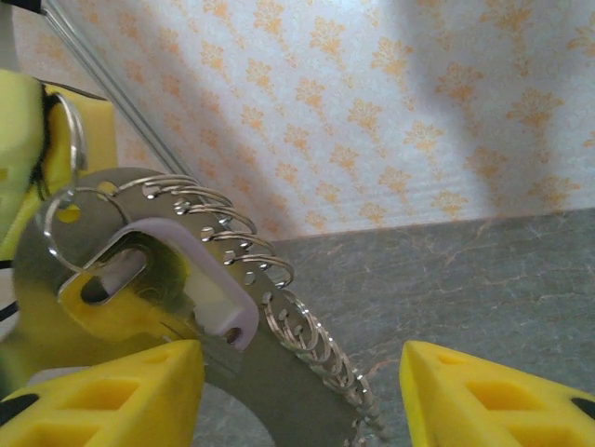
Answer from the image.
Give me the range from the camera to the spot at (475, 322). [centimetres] About 44.0 cm.
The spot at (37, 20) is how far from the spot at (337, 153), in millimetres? About 625 mm.
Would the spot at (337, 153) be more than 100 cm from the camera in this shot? No.
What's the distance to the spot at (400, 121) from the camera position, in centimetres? About 53.6 cm.
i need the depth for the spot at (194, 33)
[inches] About 23.7 in.
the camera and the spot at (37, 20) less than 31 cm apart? No.
